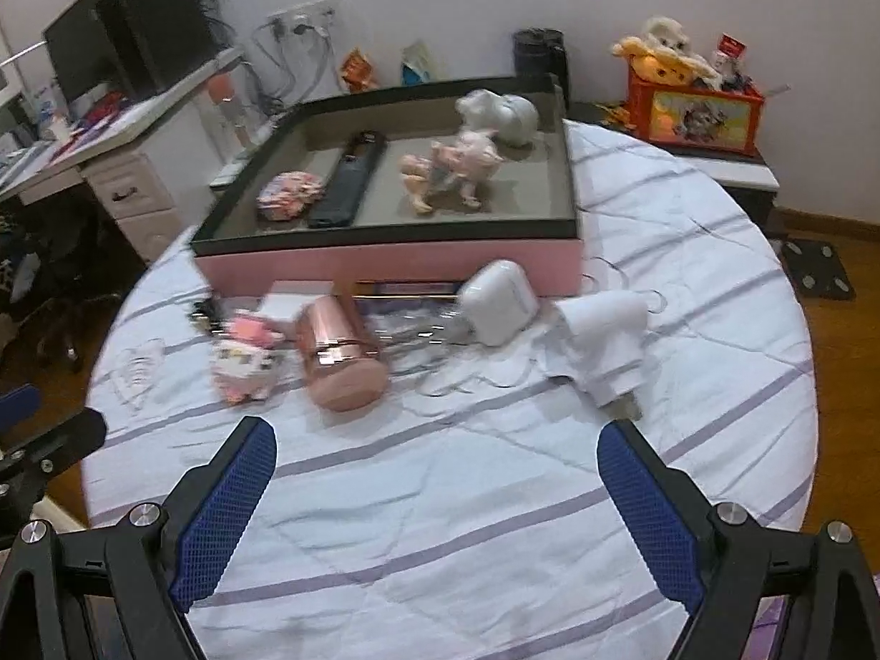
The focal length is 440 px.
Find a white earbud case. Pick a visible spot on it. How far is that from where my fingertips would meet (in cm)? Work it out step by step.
Where the fingertips would meet: pixel (436, 427), depth: about 12.9 cm
White earbud case: pixel (499, 302), depth: about 24.1 cm
Ahead = object depth - fingertip depth = 24.1 - 12.9 = 11.2 cm
Right of the fingertips: about 3.6 cm
Down from the fingertips: about -3.8 cm
Total distance = sqrt(ahead^2 + right^2 + down^2) = sqrt(11.2^2 + 3.6^2 + (-3.8)^2) = 12.4 cm
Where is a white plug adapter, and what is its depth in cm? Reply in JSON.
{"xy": [607, 348], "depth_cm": 19.9}
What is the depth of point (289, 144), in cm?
42.6
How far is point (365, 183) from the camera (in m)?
0.379
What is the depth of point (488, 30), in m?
0.996
